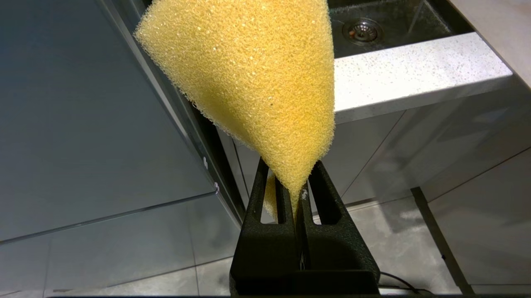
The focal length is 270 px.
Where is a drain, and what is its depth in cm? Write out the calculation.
Position in the image: (362, 29)
Edge pixels: (344, 36), (380, 27)
Size in pixels = sqrt((380 - 344)^2 + (36 - 27)^2) = 37 px
Actual size ≈ 11.2 cm
Distance = focal length * actual size / size in pixels = 270 * 11.2 / 37 = 81.7 cm
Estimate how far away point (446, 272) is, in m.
1.040
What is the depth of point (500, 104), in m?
0.509
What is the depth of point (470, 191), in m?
0.821
